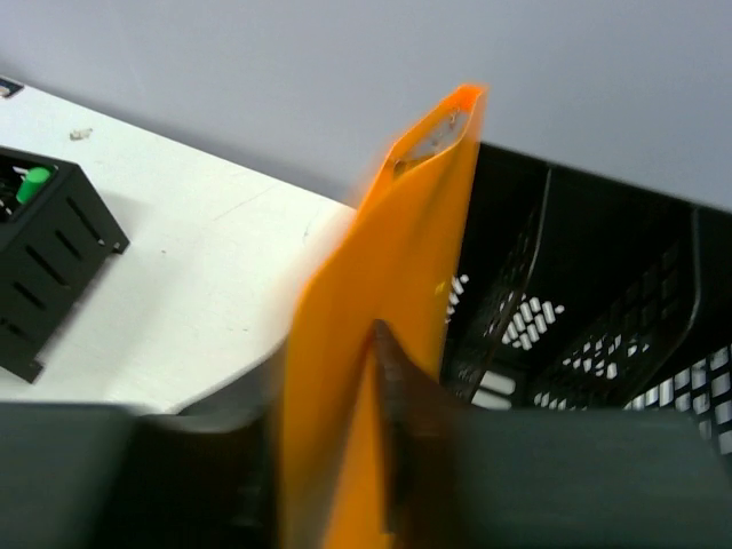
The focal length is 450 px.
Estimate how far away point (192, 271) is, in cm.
53.3
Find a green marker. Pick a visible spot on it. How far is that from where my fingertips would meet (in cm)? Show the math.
Where the fingertips would meet: pixel (347, 330), depth ≈ 14.9 cm
Green marker: pixel (37, 176), depth ≈ 43.4 cm
Ahead = object depth − fingertip depth = 43.4 − 14.9 = 28.5 cm
Right of the fingertips ≈ -31.6 cm
Down from the fingertips ≈ -11.9 cm
Straight-line distance = √(ahead² + right² + down²) = √(28.5² + (-31.6)² + (-11.9)²) = 44.2 cm
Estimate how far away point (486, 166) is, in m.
0.27
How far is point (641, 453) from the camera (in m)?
0.03
